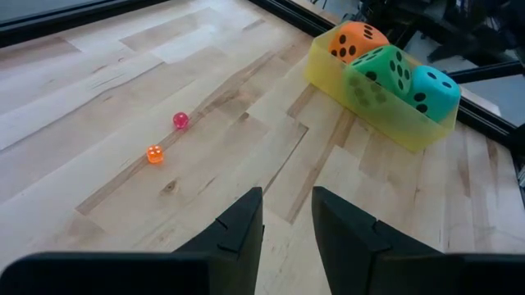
Input: Which side of the orange die at (x=156, y=155) needs a block so the teal die at (x=435, y=94) can't slide sideways into it, left or right, from the camera's view? Return JSON.
Output: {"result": "right"}
Input: To get the teal die at (x=435, y=94) sharp after focusing on the orange die at (x=156, y=155), would the focus have to move closer in? Return JSON.
Output: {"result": "no"}
Input: If the camera photo were rotated 360 degrees, which side of the teal die at (x=435, y=94) would the orange die at (x=156, y=155) appear on: left or right? Return JSON.
Output: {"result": "left"}
